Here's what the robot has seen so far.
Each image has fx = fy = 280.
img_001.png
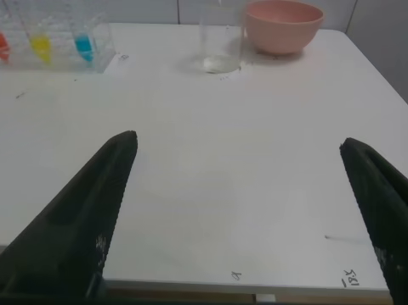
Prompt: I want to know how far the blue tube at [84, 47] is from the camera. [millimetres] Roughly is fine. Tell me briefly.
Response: The camera is 457 mm from the blue tube at [84, 47].

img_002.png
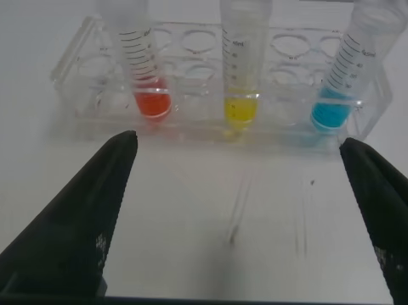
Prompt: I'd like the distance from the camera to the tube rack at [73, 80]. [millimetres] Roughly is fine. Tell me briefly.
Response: The tube rack at [73, 80] sits about 263 mm away.

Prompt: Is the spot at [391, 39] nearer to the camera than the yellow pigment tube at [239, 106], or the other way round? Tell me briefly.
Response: Should be the spot at [391, 39].

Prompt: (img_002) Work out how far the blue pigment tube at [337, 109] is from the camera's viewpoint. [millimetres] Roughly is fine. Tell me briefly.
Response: Looks like 201 mm.

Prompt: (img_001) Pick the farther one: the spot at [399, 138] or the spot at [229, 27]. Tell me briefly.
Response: It's the spot at [229, 27].

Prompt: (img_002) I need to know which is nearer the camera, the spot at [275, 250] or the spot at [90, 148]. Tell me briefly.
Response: Looks like the spot at [275, 250].

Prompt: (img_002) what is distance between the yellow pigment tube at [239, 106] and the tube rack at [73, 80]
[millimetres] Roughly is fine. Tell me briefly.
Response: roughly 161 mm

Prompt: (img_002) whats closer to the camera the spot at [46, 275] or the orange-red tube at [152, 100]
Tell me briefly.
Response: The spot at [46, 275] is closer to the camera.

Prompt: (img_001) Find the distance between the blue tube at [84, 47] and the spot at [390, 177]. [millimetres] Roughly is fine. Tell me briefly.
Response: 483 mm or so.

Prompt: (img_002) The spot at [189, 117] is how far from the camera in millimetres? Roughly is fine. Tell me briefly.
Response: Somewhere near 249 mm.

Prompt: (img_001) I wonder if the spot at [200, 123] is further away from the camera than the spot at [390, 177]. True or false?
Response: true

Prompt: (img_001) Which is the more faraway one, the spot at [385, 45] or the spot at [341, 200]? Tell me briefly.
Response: I think the spot at [385, 45].

